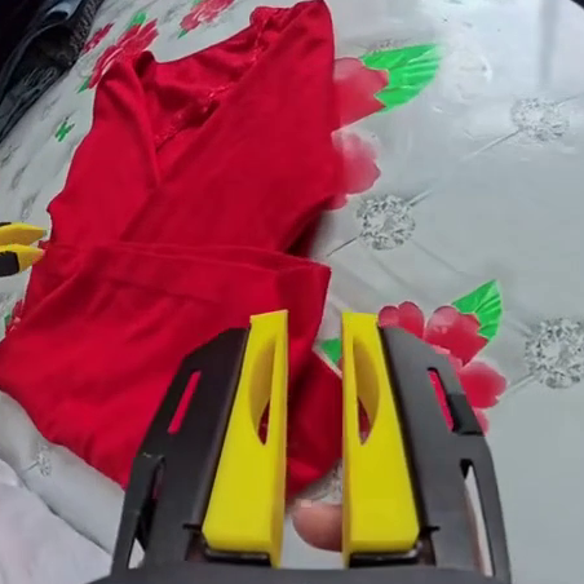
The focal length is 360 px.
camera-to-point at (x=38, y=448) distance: 27.0 cm
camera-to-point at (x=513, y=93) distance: 17.8 cm
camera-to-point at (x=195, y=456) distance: 7.0 cm
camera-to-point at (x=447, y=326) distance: 16.4 cm
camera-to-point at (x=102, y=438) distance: 21.0 cm
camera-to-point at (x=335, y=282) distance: 19.5 cm
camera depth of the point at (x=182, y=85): 29.6 cm
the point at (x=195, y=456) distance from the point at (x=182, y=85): 32.7 cm
